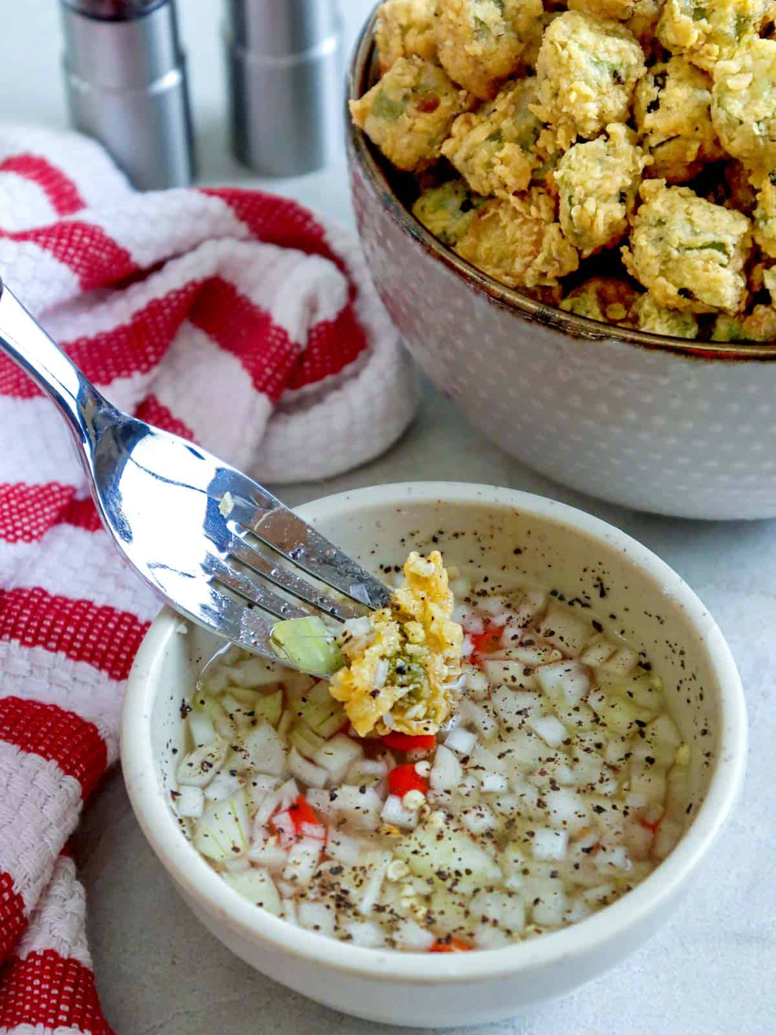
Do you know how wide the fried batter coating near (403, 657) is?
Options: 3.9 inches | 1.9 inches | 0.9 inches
0.9 inches
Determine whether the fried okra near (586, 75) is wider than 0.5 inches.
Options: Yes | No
Yes
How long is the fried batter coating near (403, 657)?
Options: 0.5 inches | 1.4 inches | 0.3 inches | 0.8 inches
1.4 inches
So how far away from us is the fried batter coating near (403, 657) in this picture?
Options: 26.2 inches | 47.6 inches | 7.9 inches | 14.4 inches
14.4 inches
